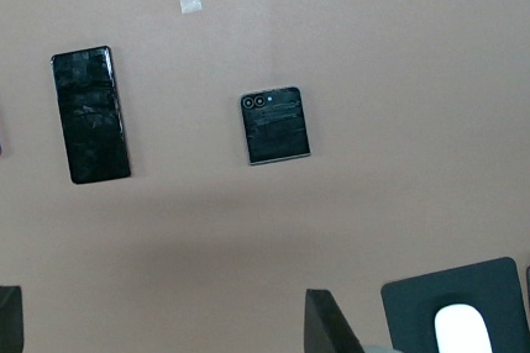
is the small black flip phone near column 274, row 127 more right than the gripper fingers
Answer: Yes
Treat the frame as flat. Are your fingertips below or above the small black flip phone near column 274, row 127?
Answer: Below
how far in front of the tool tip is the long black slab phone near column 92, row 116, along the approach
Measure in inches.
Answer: 16 in
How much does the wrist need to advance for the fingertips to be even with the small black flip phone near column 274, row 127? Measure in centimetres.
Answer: 40 cm
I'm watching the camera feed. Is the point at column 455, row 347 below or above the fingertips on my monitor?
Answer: Below
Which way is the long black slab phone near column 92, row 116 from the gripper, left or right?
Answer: Left
